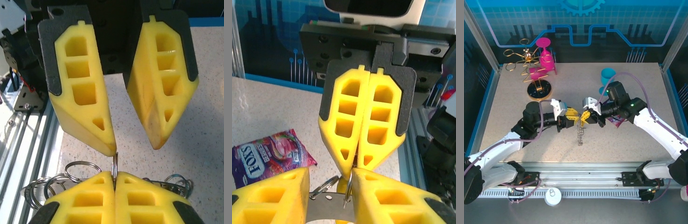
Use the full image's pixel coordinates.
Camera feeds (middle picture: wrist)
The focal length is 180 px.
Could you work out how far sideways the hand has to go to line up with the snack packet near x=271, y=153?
left by 5.0 inches

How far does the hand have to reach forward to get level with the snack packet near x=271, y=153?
9.5 inches

